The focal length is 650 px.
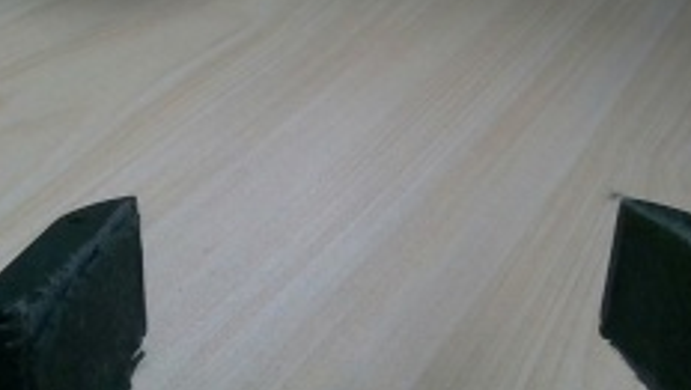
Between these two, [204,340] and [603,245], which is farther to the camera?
[603,245]

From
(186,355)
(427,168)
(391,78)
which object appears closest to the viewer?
(186,355)

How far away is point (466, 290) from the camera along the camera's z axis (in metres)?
0.18

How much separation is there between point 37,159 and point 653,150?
20.0 centimetres

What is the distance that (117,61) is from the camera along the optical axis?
218mm

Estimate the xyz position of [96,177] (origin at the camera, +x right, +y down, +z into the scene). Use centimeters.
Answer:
(-7.2, -0.5, 18.5)

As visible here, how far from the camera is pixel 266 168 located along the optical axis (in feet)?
0.64

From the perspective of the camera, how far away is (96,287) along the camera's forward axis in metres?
0.08

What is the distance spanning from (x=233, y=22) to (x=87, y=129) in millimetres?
73

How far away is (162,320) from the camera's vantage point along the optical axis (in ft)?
0.52

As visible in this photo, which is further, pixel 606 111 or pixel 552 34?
pixel 552 34

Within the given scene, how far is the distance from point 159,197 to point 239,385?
61mm

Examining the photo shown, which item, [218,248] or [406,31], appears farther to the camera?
[406,31]

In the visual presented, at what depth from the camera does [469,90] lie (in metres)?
0.23

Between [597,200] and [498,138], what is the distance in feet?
0.12

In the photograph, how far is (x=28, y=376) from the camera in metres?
0.06

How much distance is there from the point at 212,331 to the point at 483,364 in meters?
0.07

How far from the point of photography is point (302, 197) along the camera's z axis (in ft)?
0.63

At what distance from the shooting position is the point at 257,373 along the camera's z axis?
15.4 cm

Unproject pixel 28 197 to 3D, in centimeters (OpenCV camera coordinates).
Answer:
(-8.9, 0.1, 17.7)

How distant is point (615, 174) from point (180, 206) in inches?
5.51

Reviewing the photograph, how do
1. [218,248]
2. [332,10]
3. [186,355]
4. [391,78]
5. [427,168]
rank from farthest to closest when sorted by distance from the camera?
1. [332,10]
2. [391,78]
3. [427,168]
4. [218,248]
5. [186,355]

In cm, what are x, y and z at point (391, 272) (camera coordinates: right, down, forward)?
(1.2, 2.1, 17.8)
